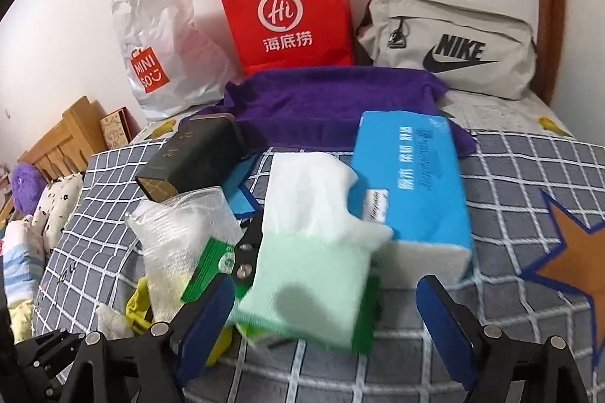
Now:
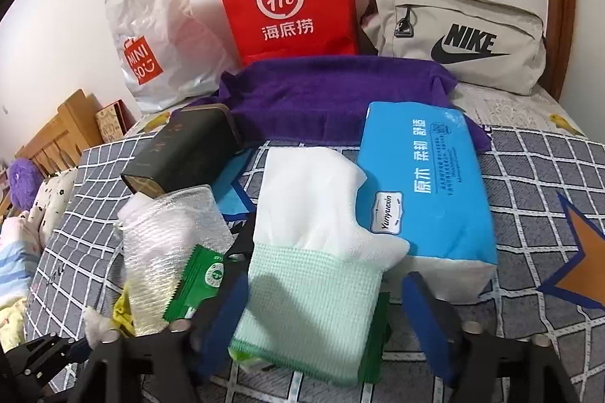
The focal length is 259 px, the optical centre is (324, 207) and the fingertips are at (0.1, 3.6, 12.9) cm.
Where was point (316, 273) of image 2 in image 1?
[315, 257]
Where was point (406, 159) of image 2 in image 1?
[392, 161]
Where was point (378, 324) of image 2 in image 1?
[370, 304]
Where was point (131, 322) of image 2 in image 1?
[145, 314]
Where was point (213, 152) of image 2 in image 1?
[221, 157]
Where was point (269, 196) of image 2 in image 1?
[274, 195]
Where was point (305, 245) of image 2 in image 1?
[305, 235]
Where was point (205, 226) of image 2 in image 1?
[217, 221]
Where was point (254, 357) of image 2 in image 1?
[262, 331]
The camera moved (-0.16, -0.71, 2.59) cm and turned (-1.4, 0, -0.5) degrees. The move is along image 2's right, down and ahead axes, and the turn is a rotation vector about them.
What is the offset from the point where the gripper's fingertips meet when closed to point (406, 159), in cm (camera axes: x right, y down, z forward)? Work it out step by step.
Same point in image 1: (392, 161)
Lens distortion: too large to triangulate
Depth ≈ 15.8 cm
Right of the camera ≈ 5.2 cm
Down from the camera ≈ -3.0 cm
Offset = (right, down, depth) - fingertips = (5.2, -3.0, 15.8) - (0.1, 3.6, 12.9) = (5.1, -6.6, 2.9) cm
Between the fingers? no
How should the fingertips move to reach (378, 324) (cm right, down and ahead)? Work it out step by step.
Same point in image 1: (370, 304)
Lens distortion: too large to triangulate
Depth ≈ 13.0 cm
Right of the camera ≈ 3.0 cm
Down from the camera ≈ 6.5 cm
Offset = (right, down, depth) - fingertips = (3.0, 6.5, 13.0) - (0.1, 3.6, 12.9) = (2.9, 2.9, 0.1) cm
Between the fingers? no
